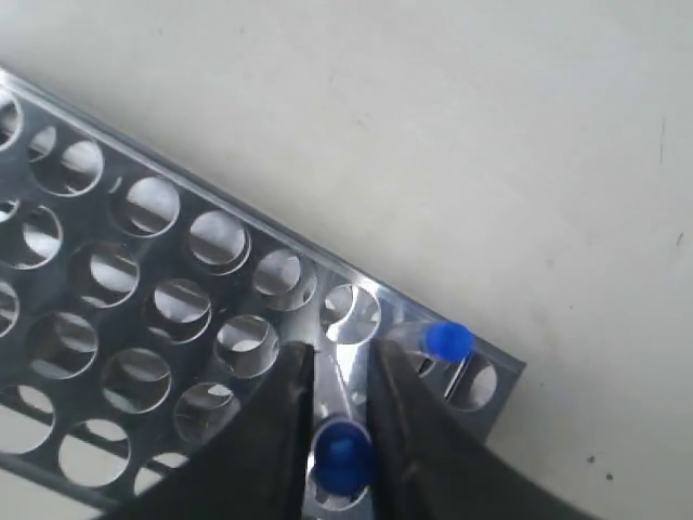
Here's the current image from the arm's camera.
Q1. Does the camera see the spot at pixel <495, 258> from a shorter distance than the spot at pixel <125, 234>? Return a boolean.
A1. False

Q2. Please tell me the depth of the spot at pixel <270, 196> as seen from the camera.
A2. 26 cm.

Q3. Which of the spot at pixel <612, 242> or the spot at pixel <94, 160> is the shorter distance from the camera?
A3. The spot at pixel <94, 160>.

